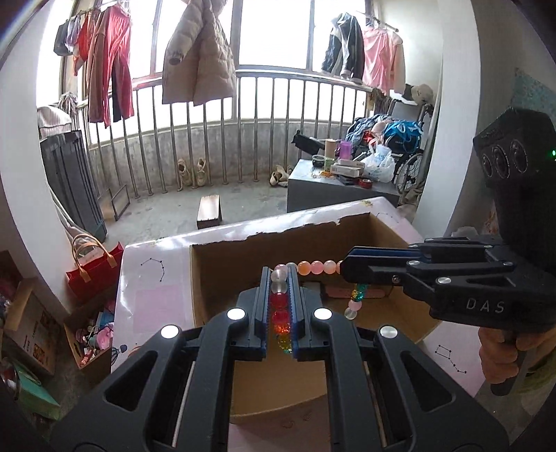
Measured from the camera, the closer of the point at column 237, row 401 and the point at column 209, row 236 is the point at column 237, row 401.
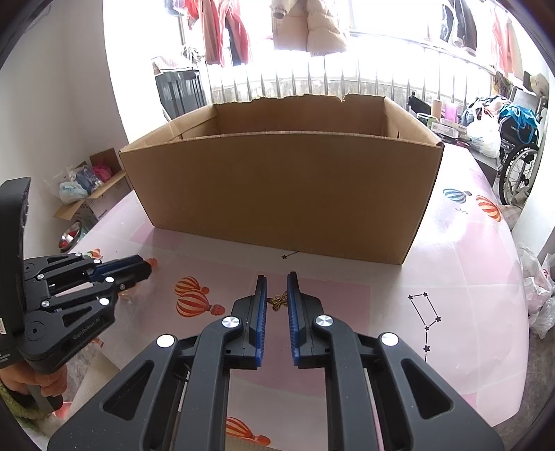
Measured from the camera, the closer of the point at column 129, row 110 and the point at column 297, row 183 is the point at column 297, row 183.
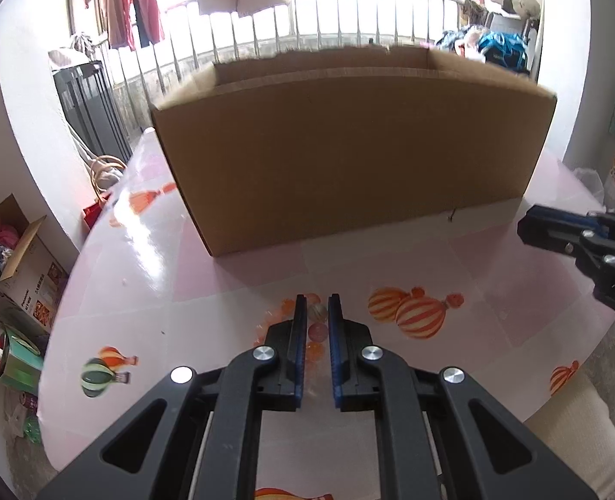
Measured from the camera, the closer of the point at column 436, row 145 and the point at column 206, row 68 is the point at column 436, row 145.
